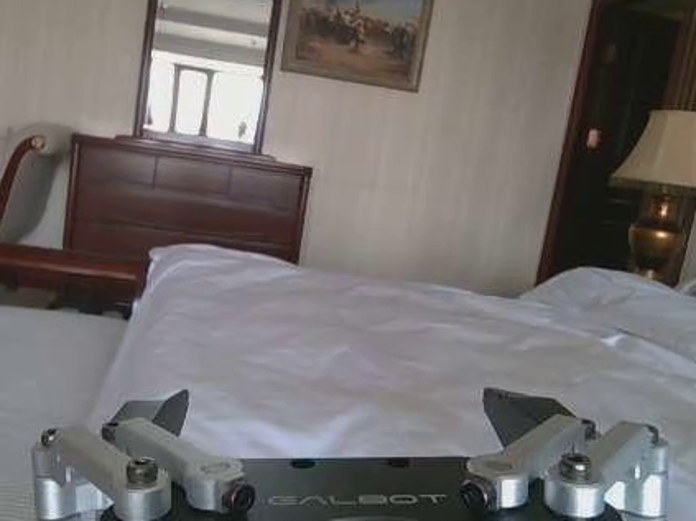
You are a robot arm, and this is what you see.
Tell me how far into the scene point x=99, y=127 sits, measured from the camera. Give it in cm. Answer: 341.4 cm
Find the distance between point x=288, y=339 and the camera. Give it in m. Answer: 1.031 m
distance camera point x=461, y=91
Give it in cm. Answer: 381.3 cm
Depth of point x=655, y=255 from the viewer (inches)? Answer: 107.7 in
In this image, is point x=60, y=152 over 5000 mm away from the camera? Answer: no
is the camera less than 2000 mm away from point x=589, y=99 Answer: no
